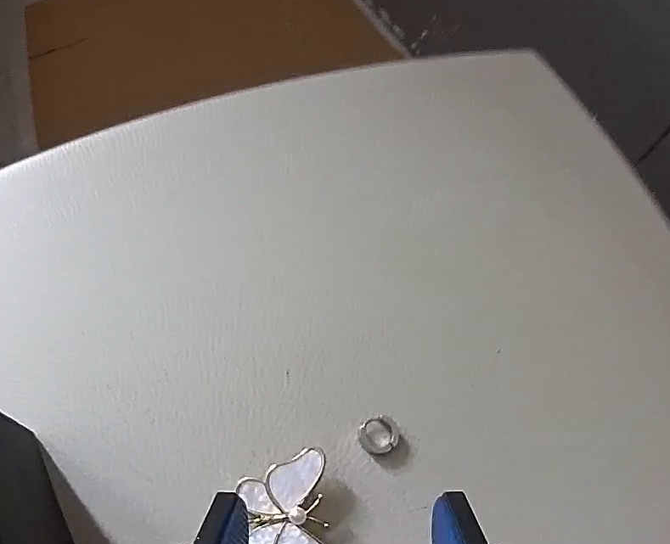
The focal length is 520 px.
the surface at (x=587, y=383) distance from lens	182 millimeters
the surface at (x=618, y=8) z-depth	518 millimeters
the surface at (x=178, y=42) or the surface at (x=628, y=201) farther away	The surface at (x=178, y=42)
